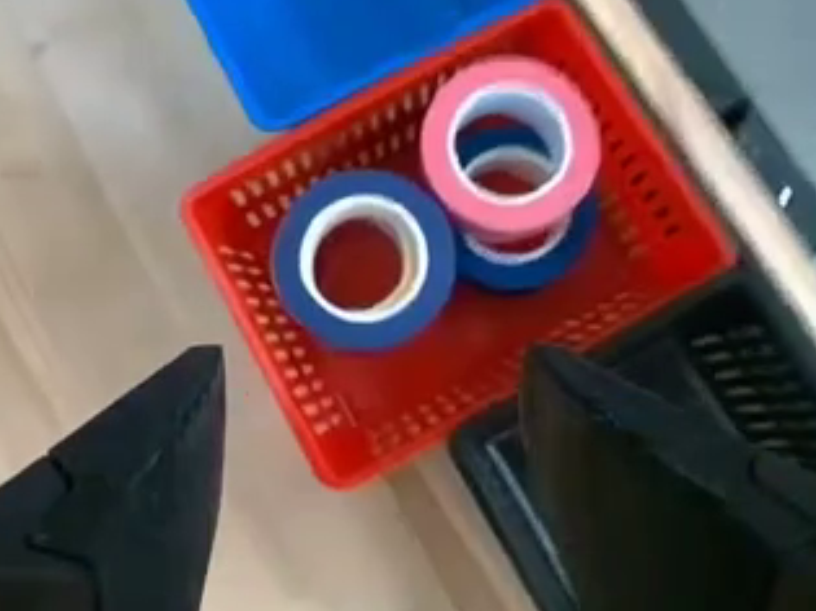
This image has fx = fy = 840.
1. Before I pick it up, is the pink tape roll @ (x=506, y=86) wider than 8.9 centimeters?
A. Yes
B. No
B.
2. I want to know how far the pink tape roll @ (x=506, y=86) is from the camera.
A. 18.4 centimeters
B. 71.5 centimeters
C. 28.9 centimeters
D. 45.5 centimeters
C.
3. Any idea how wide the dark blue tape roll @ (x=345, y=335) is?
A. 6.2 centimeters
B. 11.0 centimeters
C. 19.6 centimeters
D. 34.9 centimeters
A.
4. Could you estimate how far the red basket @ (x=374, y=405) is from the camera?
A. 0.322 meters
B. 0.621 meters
A.
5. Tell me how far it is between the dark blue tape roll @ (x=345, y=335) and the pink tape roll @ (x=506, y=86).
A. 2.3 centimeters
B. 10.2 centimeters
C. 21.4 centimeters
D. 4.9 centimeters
B.
